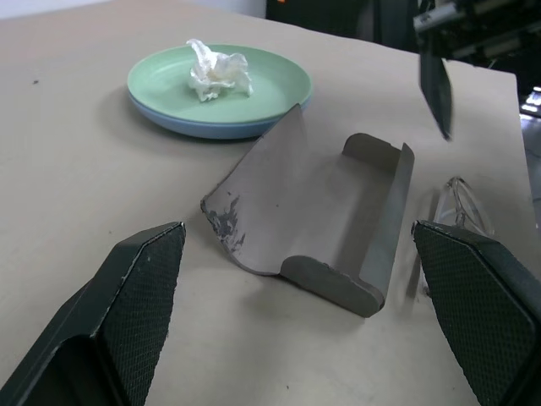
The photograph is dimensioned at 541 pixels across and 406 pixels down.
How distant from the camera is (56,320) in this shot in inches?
2.32

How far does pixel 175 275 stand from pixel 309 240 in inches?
5.09

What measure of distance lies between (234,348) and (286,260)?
51mm

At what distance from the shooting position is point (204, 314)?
0.554 ft

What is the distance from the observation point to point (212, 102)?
0.34 m

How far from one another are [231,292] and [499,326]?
136 millimetres

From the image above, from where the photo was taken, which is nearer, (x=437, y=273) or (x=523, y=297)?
(x=523, y=297)

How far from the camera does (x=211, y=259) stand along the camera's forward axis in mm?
195

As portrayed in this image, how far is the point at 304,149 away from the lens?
28.4cm

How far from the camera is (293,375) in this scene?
150 mm

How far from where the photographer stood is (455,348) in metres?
0.08

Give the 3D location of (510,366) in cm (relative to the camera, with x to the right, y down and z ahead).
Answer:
(4.5, 3.0, 6.1)

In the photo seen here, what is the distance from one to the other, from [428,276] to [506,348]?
3.4cm

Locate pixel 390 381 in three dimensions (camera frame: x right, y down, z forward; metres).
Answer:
(0.056, 0.082, 0.153)

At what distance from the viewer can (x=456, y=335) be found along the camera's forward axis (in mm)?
78

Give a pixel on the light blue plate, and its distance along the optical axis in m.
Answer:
[212,129], 0.273 m

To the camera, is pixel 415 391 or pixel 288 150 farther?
pixel 288 150

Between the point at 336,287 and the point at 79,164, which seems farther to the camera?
the point at 79,164
